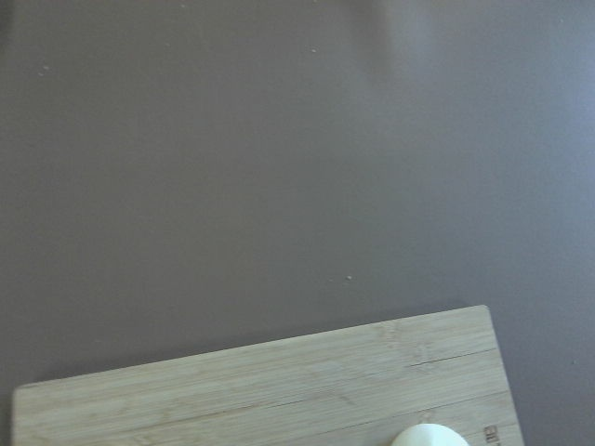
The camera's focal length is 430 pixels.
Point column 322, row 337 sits 307 millimetres from the camera.
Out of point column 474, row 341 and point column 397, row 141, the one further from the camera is point column 397, row 141.
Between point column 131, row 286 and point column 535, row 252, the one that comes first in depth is point column 131, row 286.
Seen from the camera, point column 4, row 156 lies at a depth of 321 millimetres.
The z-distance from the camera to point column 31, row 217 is 311 millimetres.
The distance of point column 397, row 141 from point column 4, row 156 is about 315 millimetres.
